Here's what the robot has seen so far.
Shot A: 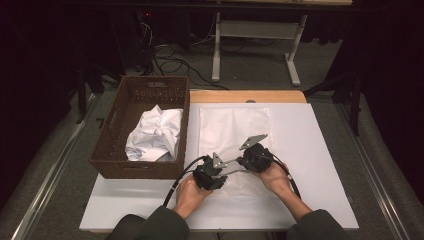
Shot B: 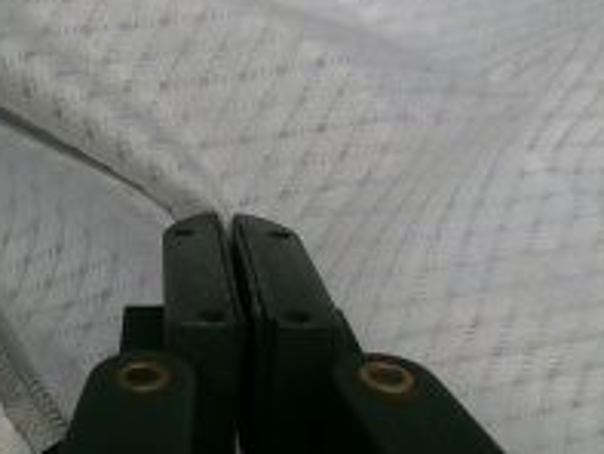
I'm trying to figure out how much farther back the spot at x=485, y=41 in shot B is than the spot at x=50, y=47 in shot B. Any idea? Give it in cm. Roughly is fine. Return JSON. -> {"value_cm": 7}
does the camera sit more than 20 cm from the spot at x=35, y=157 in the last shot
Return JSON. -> {"value": false}
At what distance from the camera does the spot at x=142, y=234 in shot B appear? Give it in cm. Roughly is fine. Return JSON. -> {"value_cm": 12}
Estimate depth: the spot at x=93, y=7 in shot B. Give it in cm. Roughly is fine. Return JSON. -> {"value_cm": 12}
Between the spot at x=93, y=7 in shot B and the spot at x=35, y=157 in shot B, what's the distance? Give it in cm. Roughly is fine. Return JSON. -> {"value_cm": 3}
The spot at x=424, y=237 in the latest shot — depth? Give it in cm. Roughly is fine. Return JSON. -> {"value_cm": 15}
